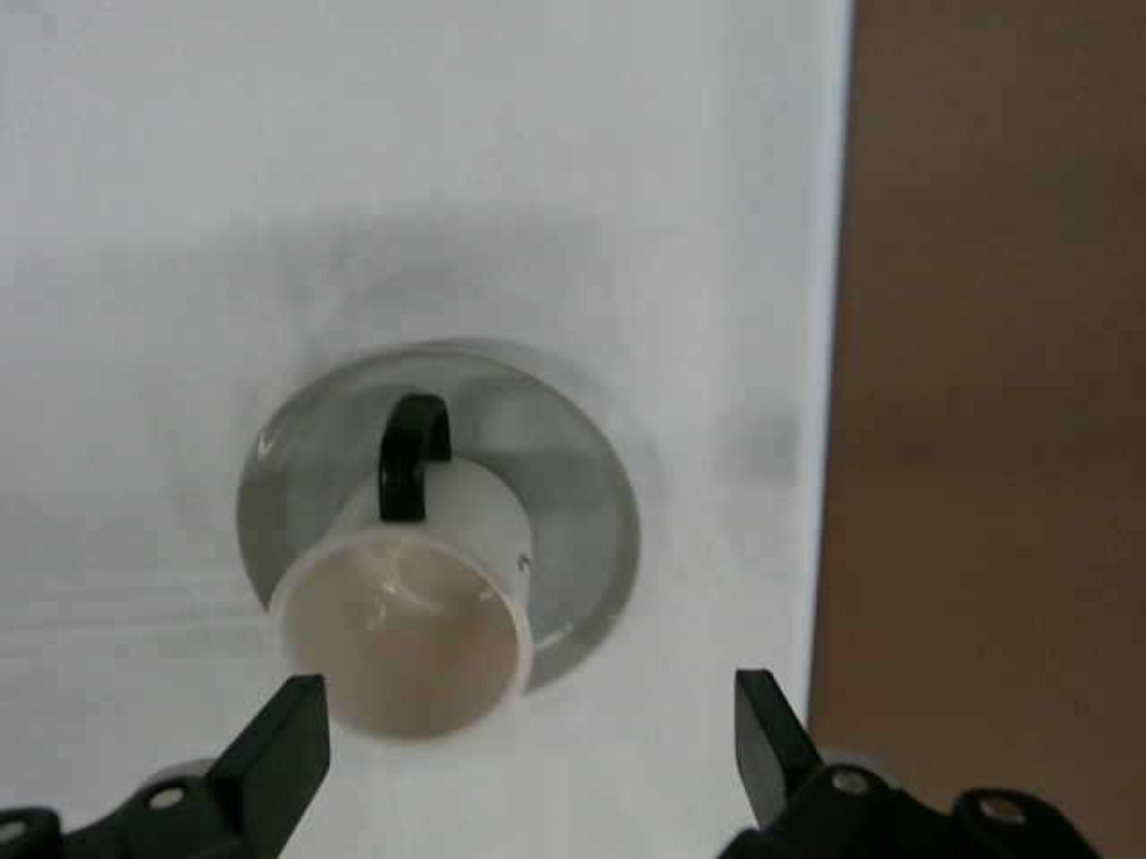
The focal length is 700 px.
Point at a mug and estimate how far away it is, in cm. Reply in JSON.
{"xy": [400, 607], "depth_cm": 32.2}
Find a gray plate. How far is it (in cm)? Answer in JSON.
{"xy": [511, 425], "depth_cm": 29.7}
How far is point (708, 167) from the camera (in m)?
0.268
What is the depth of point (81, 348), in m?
0.295
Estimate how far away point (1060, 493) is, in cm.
31.3
